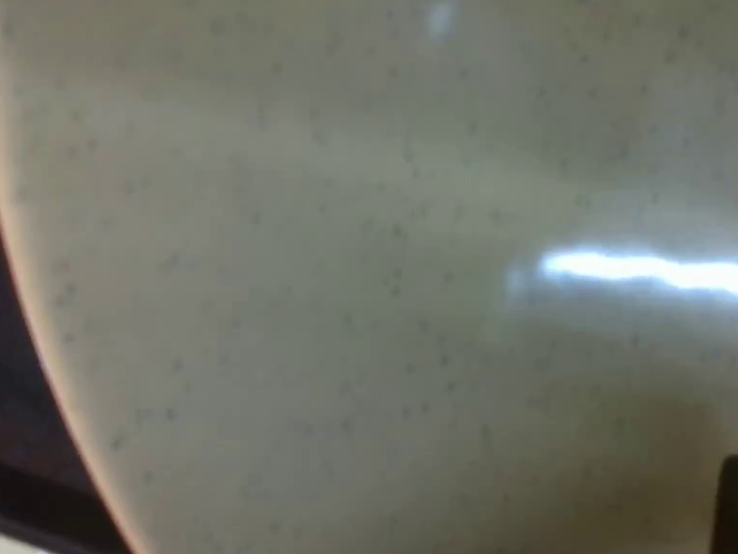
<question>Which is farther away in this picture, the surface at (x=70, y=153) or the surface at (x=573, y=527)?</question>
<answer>surface at (x=573, y=527)</answer>
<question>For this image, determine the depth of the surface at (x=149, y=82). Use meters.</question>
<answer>0.093</answer>
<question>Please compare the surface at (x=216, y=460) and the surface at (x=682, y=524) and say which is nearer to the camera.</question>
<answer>surface at (x=216, y=460)</answer>
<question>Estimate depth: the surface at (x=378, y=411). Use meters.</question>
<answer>0.129</answer>
